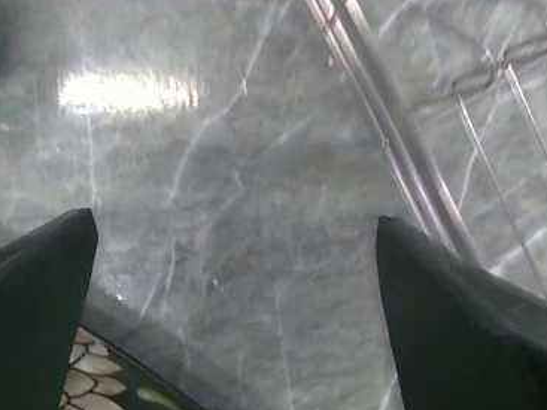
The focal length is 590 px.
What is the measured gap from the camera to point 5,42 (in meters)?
0.257

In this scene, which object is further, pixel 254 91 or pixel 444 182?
pixel 444 182

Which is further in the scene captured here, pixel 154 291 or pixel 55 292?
pixel 154 291

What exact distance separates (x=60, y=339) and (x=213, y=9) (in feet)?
0.622

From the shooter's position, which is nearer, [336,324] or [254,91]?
[254,91]

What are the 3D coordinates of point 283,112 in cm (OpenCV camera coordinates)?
(0.5, -4.5, 28.2)

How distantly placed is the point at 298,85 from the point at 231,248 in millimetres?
85

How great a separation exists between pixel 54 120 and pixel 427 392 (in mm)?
215

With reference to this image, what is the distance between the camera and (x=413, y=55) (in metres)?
0.289

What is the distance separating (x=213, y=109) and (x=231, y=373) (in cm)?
12.9

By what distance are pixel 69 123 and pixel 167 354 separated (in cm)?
12.0

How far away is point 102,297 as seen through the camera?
278 mm

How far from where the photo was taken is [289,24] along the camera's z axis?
27.7 centimetres

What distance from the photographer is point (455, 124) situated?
297 millimetres

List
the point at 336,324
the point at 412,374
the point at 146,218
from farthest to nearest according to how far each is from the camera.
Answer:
the point at 336,324 > the point at 146,218 > the point at 412,374

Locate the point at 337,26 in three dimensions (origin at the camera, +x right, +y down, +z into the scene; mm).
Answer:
(31, -88, 281)

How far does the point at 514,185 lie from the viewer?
0.306 metres

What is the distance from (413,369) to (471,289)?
2.9cm

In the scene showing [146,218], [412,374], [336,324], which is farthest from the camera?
[336,324]

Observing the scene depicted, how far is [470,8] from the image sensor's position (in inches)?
11.47

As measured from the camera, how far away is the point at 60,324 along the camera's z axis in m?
0.125

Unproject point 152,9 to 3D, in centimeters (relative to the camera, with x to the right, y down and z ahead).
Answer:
(-5.7, -9.2, 26.6)

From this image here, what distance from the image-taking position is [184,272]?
283 mm
